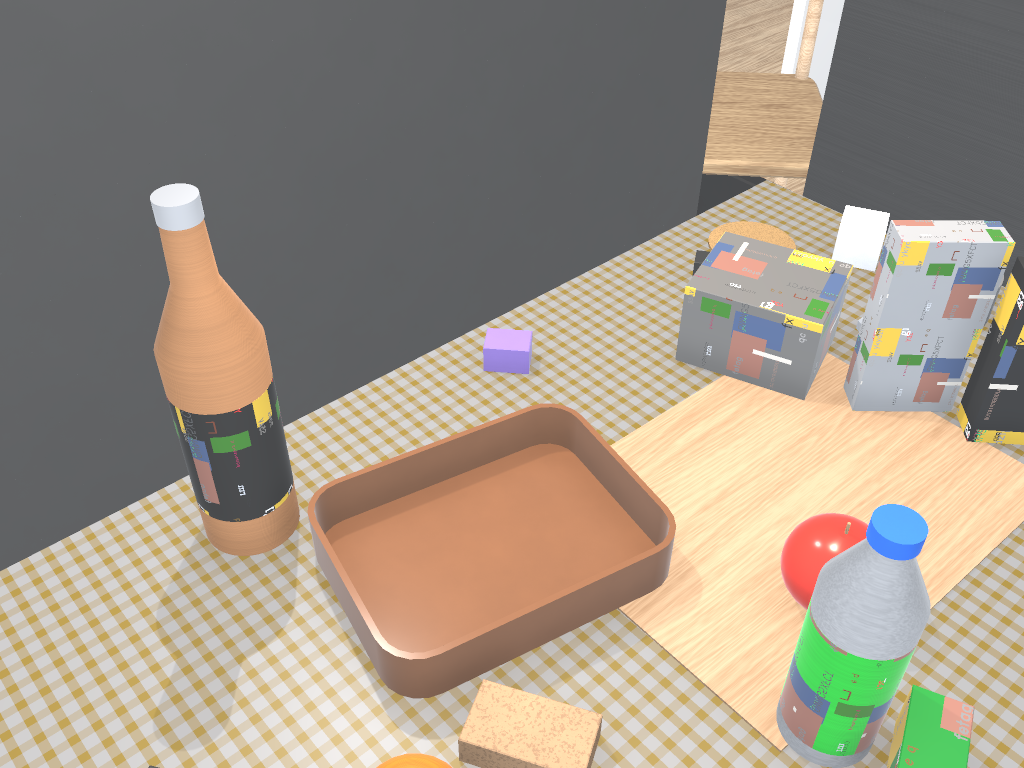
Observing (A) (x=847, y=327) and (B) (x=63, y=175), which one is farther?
(A) (x=847, y=327)

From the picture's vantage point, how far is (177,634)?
2.388 ft

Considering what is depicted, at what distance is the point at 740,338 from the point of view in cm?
92.3

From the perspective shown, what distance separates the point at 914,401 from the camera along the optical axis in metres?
0.91

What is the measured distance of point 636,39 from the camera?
3.720 feet

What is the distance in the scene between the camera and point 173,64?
30.77 inches

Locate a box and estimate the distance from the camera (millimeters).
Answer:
(926, 313), 846 millimeters

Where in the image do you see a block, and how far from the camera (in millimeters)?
[861, 237], 1085 millimeters

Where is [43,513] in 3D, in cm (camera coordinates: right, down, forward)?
(-43.0, 11.9, 90.7)

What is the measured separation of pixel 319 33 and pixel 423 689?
55.3 cm

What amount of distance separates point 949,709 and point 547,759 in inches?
10.18

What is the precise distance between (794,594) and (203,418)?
0.44 metres

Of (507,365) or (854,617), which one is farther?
(507,365)

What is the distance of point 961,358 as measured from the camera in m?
0.88

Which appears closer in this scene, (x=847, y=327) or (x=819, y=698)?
(x=819, y=698)

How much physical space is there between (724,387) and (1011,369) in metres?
0.24

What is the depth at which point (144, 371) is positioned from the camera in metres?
0.91

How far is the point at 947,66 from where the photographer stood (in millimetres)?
1141

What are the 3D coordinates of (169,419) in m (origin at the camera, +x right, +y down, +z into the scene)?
(-0.330, 0.034, 0.952)
